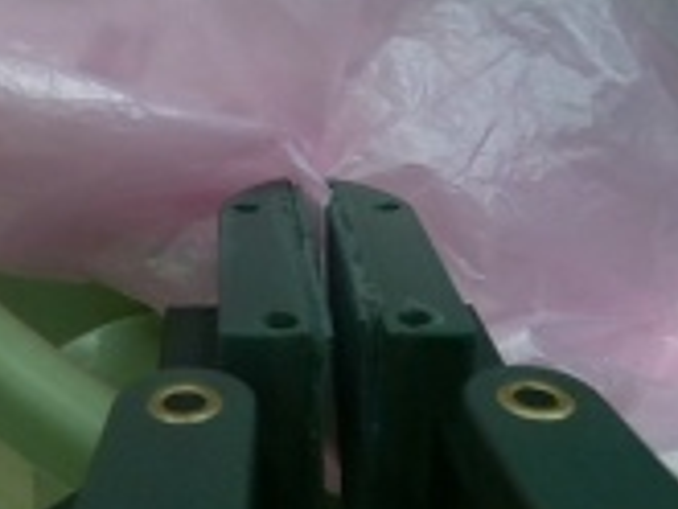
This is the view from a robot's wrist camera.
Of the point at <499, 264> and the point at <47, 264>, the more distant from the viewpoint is the point at <499, 264>.
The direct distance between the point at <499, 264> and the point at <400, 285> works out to fifty-three millimetres.
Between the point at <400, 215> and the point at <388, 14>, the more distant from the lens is the point at <388, 14>.
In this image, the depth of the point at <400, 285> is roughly eighty-three millimetres.
